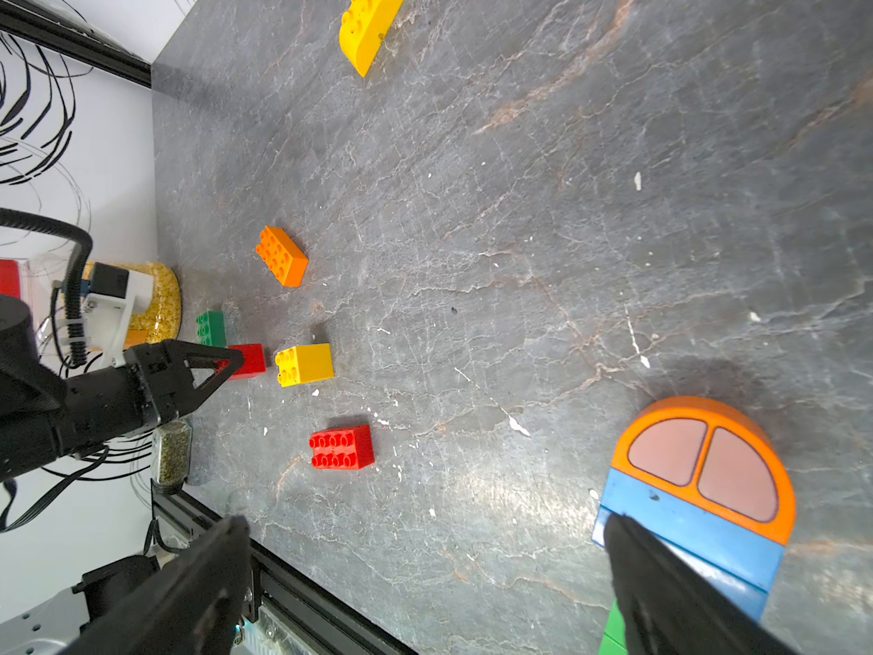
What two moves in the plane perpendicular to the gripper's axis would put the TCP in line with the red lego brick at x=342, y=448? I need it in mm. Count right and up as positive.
(-78, -146)
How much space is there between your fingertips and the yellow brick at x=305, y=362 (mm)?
272
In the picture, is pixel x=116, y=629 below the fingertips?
yes
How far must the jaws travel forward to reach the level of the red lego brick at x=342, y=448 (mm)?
181
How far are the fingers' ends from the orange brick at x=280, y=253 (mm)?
341
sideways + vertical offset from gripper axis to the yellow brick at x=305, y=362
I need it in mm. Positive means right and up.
(-117, -92)
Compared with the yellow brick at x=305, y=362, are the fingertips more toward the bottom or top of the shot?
bottom
